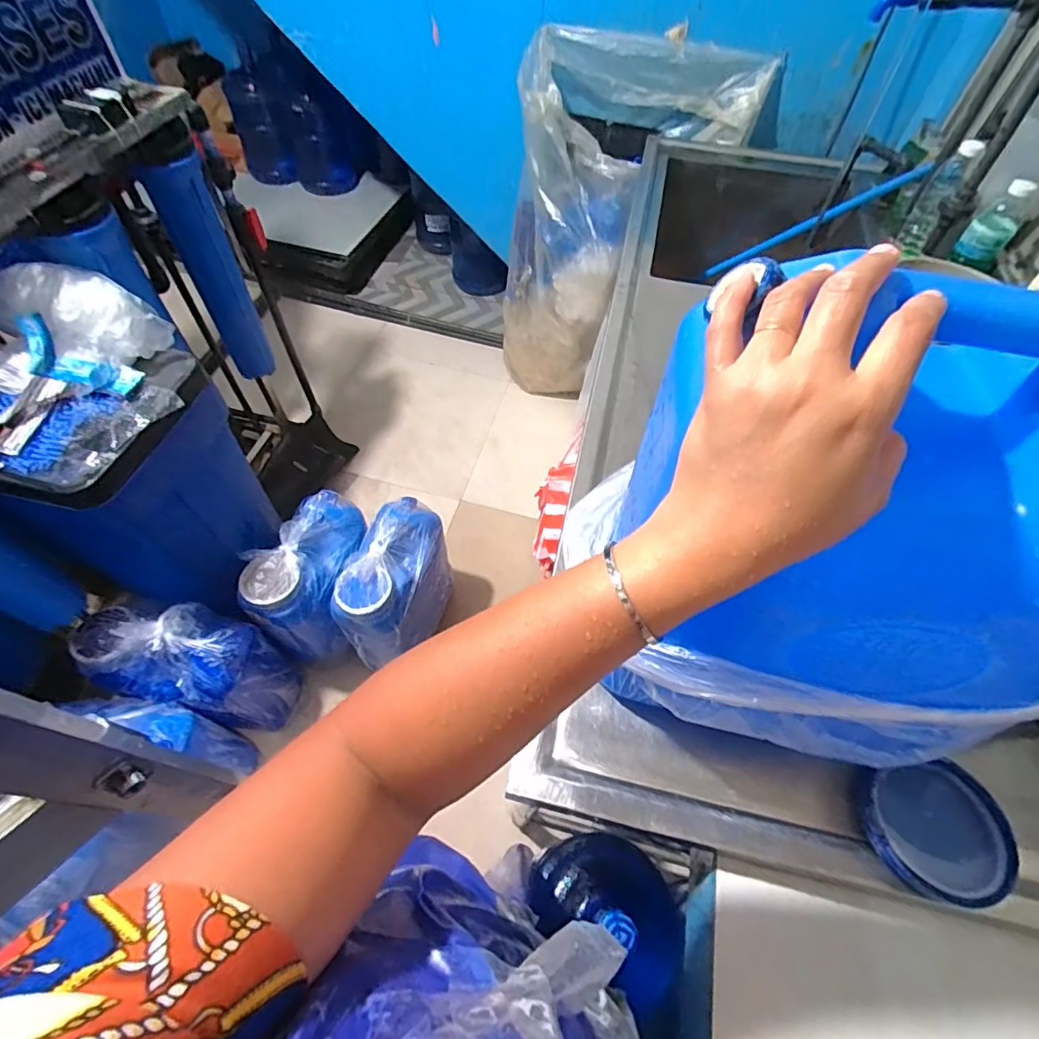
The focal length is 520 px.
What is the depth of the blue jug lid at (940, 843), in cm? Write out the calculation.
Opposite edges: (865, 834), (1013, 834)
Real size: about 13.3 cm
Apparent size = 1013 - 865 = 148 px
Depth = focal length * real size / apparent size = 520 * 13.3 / 148 = 46.7 cm
